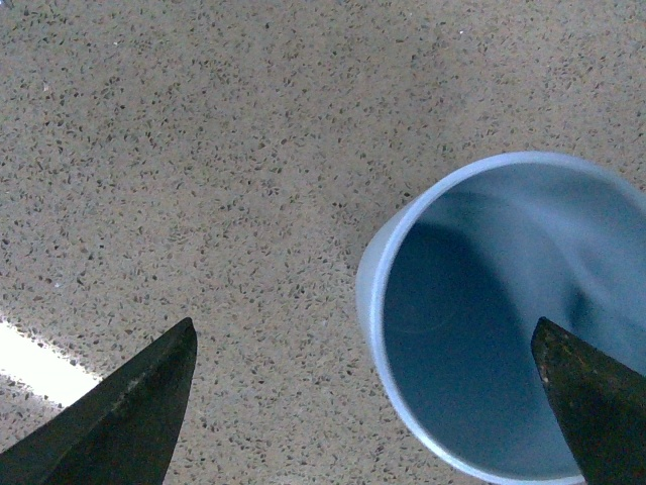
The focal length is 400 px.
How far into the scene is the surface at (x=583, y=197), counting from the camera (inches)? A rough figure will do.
About 4 inches.
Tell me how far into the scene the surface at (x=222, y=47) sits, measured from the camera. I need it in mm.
About 195 millimetres.
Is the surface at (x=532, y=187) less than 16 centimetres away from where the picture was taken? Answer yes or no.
Yes.
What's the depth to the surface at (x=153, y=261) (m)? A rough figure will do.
About 0.19 metres.
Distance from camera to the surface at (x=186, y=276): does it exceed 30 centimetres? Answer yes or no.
No.
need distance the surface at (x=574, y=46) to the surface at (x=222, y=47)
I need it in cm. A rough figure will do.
About 18 centimetres.
